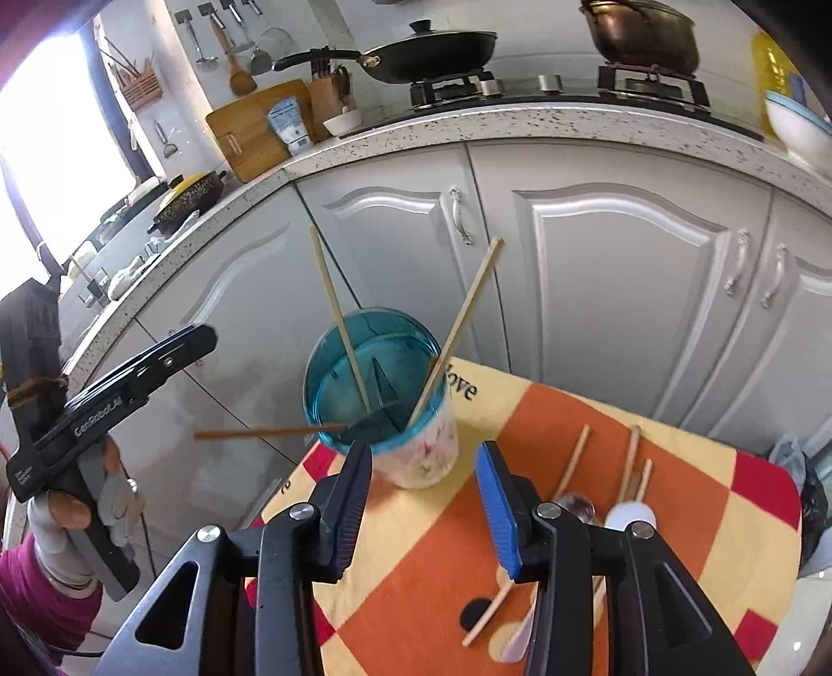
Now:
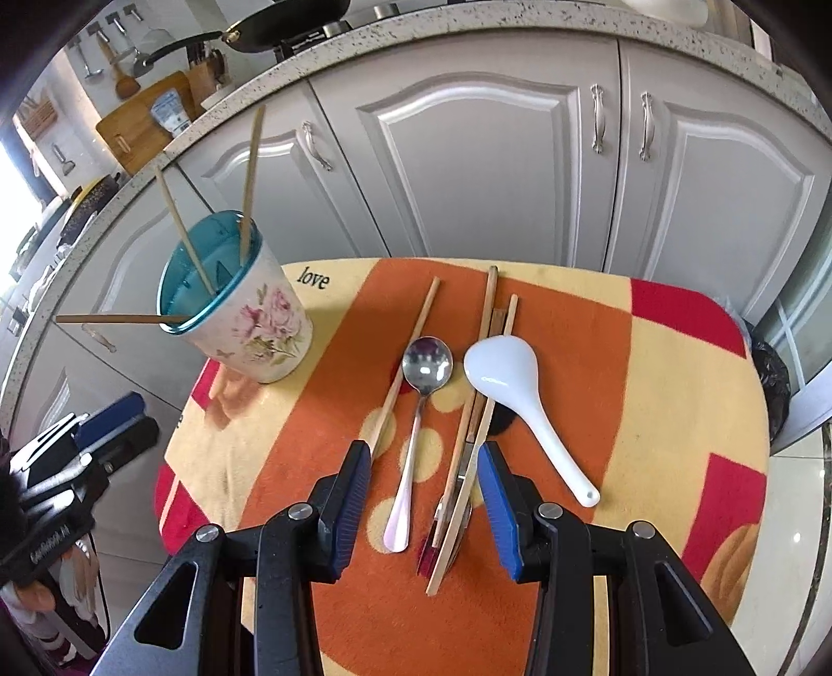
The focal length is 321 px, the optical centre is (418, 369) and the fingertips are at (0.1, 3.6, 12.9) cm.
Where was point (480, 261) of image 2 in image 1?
[623, 412]
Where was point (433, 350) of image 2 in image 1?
[582, 511]
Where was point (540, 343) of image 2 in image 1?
[660, 511]
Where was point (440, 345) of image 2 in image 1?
[589, 504]
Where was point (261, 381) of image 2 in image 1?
[397, 484]
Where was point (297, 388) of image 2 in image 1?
[439, 505]
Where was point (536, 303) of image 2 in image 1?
[665, 470]
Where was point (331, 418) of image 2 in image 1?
[473, 545]
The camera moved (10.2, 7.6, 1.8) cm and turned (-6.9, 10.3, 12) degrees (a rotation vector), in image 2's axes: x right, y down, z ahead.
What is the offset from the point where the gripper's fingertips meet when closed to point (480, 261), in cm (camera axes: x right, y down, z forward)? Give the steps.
Match in image 1: (623, 412)
Lens distortion: too large to triangulate
Depth by eye: about 29.9 cm
Right of the camera: about 6.1 cm
Down from the camera: about -10.6 cm
From the fingertips = (right, down, depth) - fingertips = (6.1, -10.6, 29.9) - (0.1, 3.6, 12.9) = (6.0, -14.2, 17.0) cm
Between the fingers? no
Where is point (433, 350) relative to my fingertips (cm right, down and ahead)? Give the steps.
Match in image 1: (582, 511)
Lens distortion: too large to triangulate
Depth by eye: about 23.9 cm
Right of the camera = (x - centre x) * depth / focal length = (433 - 418) * 23.9 / 321 = 1.1 cm
Down from the camera = (y - centre y) * depth / focal length = (350 - 369) * 23.9 / 321 = -1.4 cm
From the fingertips = (right, down, depth) - fingertips = (1.1, -1.4, 23.9) - (0.1, 3.6, 12.9) = (1.0, -5.0, 11.0) cm
Between the fingers? no
